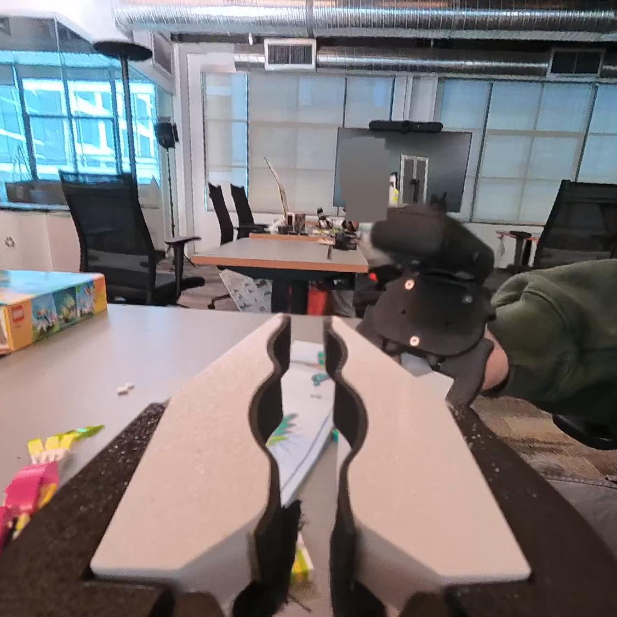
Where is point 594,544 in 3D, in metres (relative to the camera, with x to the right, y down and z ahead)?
(0.044, 0.037, 0.063)

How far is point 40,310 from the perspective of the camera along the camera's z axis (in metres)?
0.597

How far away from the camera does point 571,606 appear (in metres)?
0.054

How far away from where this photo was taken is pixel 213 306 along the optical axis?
3.890 metres

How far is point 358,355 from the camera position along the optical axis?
0.366 feet

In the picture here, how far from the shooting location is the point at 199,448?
0.266ft

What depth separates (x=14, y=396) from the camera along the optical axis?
0.417m

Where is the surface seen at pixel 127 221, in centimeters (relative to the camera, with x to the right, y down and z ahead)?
(-86.2, -38.5, 216.9)

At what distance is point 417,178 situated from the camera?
2.981 m

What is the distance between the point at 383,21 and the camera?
5.099 metres

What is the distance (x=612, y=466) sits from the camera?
1576 millimetres

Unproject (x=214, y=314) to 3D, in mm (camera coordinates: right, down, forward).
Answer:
(-168, 21, 789)
